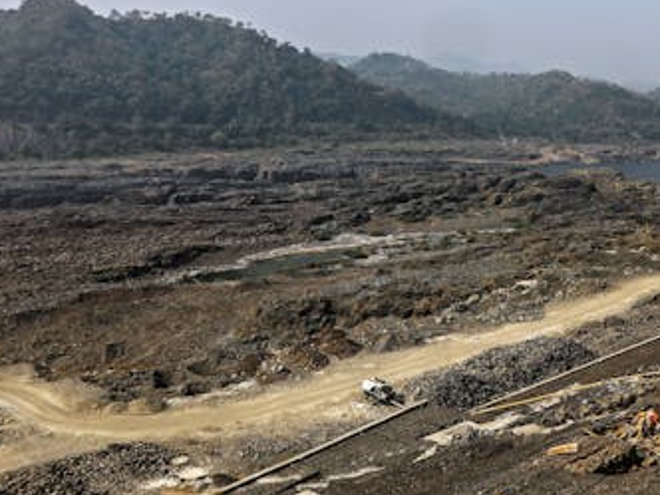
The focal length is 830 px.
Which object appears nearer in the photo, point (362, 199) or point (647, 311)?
point (647, 311)

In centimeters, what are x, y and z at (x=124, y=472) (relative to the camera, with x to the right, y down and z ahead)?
(-474, 527, 2037)

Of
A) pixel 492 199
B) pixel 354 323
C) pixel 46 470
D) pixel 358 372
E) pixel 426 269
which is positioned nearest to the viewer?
pixel 46 470

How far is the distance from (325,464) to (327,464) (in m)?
0.05

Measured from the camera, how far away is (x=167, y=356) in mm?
30821

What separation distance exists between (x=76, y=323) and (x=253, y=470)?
17663 millimetres

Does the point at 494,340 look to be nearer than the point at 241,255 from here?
Yes

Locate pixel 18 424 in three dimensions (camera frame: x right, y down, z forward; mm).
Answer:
(-8656, 4993, 24864)

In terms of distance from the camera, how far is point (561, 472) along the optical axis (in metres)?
16.5

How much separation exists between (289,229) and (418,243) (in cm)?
1111

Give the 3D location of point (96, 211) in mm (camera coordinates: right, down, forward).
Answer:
(-18395, -2882, 69528)

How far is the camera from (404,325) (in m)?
33.0

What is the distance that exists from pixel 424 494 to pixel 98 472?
314 inches

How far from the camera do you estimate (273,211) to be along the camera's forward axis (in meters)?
69.4

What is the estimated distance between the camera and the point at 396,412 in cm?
2317

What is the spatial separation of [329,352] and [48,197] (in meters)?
55.6

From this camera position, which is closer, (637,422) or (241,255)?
(637,422)

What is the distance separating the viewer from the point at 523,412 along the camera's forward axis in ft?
71.7

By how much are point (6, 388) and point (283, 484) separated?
1321 cm

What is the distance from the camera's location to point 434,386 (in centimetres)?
2485

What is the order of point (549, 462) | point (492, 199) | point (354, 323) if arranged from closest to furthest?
point (549, 462) < point (354, 323) < point (492, 199)

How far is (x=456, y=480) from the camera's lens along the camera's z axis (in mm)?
17685

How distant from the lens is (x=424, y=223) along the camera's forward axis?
2457 inches
